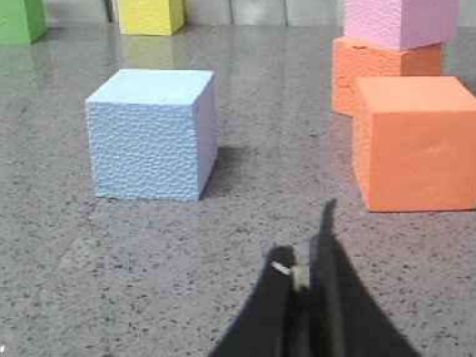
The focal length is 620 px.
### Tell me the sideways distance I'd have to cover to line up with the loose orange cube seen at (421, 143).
To be in line with the loose orange cube seen at (421, 143), the fingertips should slide 63 millimeters to the right.

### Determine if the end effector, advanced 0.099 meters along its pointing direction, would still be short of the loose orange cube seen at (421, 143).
Yes

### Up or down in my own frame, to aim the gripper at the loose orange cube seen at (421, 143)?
In the end effector's frame, pointing straight at the loose orange cube seen at (421, 143) requires the gripper to move down.

